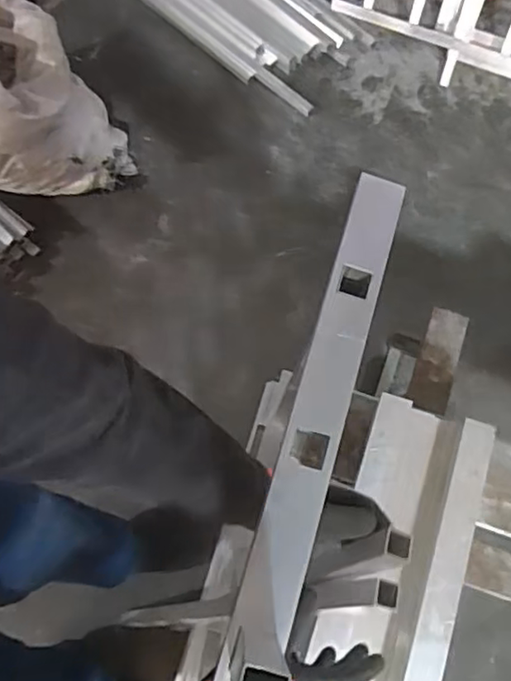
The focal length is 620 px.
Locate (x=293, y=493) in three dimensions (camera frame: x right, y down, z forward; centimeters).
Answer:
(3.2, 10.8, 44.9)

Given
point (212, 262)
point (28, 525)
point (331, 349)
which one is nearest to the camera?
point (331, 349)

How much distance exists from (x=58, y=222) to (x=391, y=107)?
90.9 cm

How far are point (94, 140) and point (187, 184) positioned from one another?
24.5 cm

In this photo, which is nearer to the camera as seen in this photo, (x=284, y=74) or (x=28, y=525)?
(x=28, y=525)

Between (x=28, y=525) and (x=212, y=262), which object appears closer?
(x=28, y=525)

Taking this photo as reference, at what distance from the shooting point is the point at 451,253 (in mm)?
1512

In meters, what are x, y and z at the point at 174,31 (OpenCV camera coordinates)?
(-0.206, -0.853, 1.714)

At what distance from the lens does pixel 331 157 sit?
62.78 inches

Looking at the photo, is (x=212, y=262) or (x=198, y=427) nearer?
(x=198, y=427)

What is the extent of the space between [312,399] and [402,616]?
16.30 inches

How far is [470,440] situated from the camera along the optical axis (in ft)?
2.382

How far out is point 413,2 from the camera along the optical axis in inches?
63.78

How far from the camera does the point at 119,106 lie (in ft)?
5.700

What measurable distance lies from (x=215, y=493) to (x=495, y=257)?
47.91 inches

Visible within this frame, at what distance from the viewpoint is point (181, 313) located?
1.557 m

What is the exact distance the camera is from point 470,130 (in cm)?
156.8

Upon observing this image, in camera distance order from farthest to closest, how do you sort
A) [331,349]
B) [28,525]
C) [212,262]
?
[212,262], [28,525], [331,349]

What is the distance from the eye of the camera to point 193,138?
1702 mm

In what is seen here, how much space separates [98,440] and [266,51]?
148.1 centimetres

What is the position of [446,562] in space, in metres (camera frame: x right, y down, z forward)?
(0.224, 0.254, 0.695)

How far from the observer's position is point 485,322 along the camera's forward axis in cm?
142.5

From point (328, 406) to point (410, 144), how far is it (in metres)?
1.308
